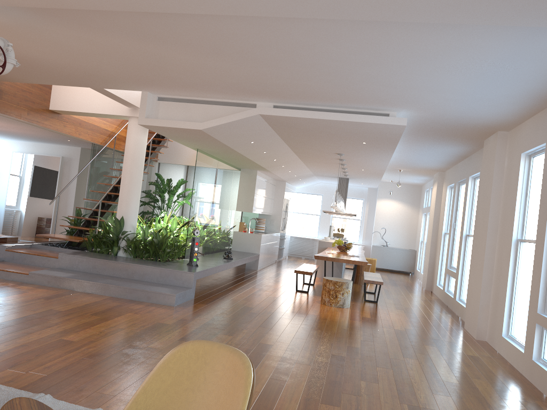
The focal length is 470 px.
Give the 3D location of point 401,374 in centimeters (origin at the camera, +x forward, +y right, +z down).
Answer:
(425, 115, 152)

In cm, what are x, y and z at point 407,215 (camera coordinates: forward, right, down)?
(1465, 414, 32)

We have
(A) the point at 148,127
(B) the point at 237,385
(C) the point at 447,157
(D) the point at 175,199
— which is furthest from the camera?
(D) the point at 175,199

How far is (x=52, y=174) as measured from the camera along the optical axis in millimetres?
11168

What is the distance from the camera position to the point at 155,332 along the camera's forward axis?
4.68 m

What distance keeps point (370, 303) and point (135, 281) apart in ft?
12.6

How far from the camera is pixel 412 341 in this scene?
5.54 meters

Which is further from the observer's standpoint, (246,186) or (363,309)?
(246,186)

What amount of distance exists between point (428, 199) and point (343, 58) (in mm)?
9495

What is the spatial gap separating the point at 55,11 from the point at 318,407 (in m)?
3.64

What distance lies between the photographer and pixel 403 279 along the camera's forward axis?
12.5 m

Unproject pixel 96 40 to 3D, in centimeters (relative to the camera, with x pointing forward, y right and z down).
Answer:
(439, -164, -153)

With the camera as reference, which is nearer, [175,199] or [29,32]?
[29,32]

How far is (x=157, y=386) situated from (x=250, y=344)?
2.85 meters

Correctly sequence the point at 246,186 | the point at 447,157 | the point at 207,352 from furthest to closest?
the point at 246,186, the point at 447,157, the point at 207,352

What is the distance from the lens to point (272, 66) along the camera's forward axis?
456cm

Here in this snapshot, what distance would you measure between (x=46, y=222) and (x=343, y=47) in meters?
9.51

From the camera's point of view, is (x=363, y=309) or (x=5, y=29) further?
(x=363, y=309)

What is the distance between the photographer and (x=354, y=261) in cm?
775

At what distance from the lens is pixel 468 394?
392cm

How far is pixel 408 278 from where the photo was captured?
12773 millimetres

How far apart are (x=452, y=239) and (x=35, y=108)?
771cm

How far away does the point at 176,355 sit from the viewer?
1945 mm
